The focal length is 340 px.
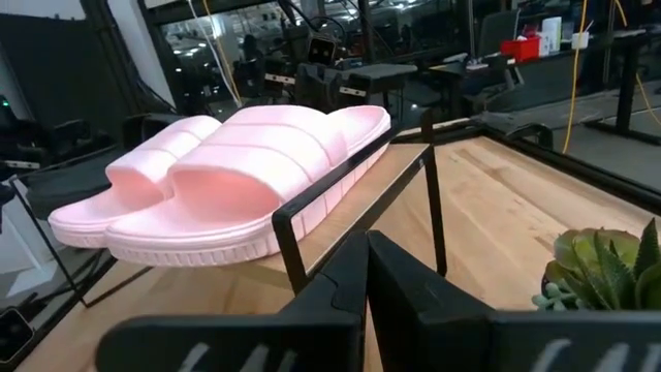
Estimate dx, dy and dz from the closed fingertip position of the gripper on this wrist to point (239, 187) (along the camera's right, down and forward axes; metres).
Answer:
(-0.063, -0.018, 0.072)

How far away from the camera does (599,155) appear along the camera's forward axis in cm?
261.6

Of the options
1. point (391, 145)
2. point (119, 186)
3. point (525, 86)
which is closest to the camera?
point (119, 186)

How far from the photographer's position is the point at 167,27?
3.390 meters

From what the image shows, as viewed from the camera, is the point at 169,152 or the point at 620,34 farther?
the point at 620,34

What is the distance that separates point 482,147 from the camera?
0.705m

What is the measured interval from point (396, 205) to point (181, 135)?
364 mm

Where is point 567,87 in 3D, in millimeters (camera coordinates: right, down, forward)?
(2566, -1102, 3668)

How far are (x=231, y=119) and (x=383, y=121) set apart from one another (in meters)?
0.134

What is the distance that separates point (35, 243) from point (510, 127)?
11.105 feet

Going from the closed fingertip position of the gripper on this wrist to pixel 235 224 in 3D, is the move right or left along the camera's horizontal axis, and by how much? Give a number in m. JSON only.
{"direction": "left", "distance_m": 0.061}

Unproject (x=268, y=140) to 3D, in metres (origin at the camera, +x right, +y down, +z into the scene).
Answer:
(-0.040, -0.027, 0.197)

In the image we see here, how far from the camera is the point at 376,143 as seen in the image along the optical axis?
0.263m

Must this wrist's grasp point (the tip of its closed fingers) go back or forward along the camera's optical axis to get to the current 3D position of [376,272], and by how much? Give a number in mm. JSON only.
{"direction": "back", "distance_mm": 24}

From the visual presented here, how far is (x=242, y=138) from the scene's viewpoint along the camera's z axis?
205mm

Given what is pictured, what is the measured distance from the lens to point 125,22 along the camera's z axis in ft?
10.341

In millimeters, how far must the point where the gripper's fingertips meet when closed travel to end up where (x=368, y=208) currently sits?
102

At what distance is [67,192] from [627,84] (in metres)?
3.684

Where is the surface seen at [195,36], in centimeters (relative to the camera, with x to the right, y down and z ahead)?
(-146.0, -155.6, 343.8)

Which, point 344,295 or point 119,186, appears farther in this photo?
point 119,186

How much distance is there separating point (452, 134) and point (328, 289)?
2.555ft

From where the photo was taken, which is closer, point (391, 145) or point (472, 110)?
point (391, 145)

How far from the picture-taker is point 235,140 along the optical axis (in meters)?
0.206

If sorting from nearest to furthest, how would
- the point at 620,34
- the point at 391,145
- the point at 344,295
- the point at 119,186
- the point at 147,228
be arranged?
the point at 344,295, the point at 147,228, the point at 119,186, the point at 391,145, the point at 620,34

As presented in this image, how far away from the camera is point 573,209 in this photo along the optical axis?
0.429m

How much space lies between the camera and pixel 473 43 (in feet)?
12.132

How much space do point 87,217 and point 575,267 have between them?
1.105 feet
